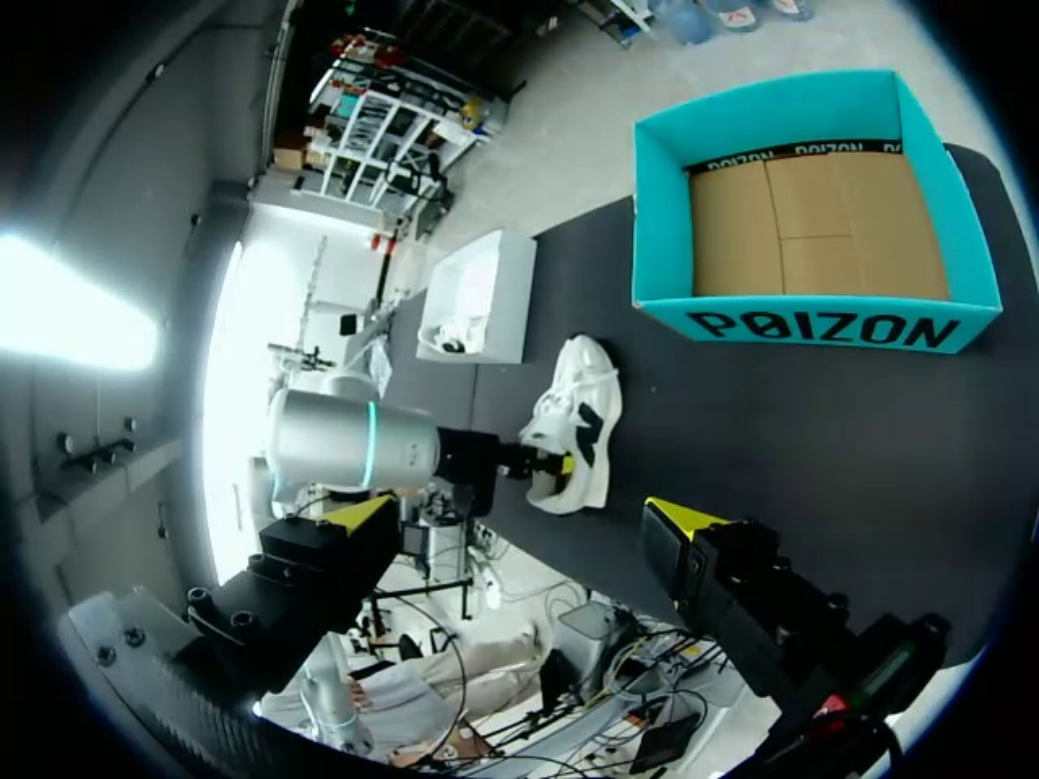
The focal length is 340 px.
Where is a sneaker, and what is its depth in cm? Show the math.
Position in the image: (578, 409)
Edge pixels: (555, 513), (585, 336)
Apparent size = √((585 − 555)² + (513 − 336)²) = 180 px
Physical size ≈ 28.0 cm
Depth = focal length × physical size / apparent size = 340 × 28.0 / 180 = 52.9 cm
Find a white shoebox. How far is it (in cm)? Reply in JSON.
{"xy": [481, 284], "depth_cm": 89.4}
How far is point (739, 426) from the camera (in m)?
0.372
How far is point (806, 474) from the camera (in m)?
0.290
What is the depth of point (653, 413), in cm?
47.8
